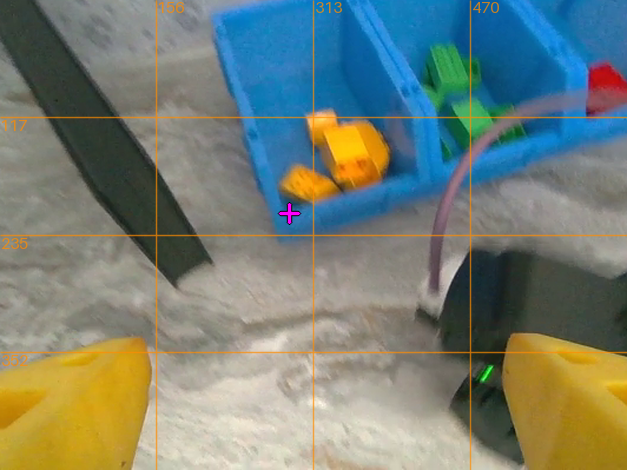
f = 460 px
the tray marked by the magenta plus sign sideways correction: Left: 0.031 metres.
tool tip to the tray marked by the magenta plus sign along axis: 0.298 metres.
